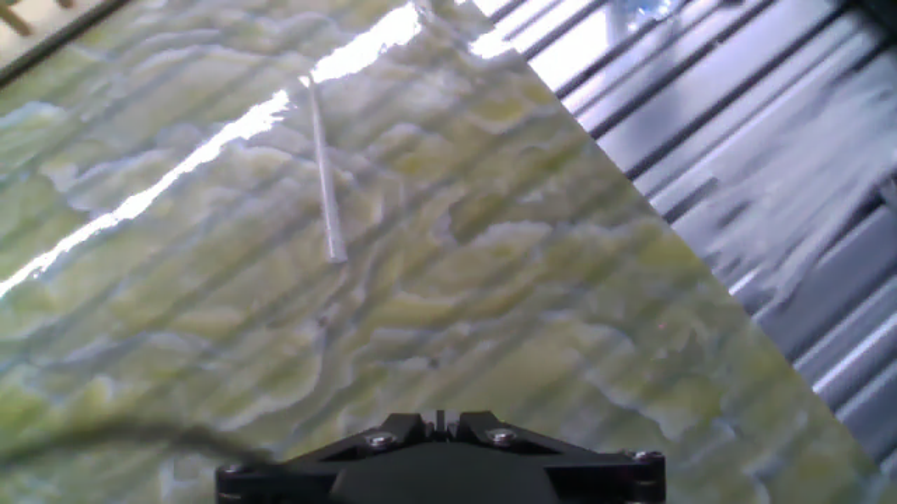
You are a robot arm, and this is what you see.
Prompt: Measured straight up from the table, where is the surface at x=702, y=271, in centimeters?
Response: Its height is 0.0 centimetres.

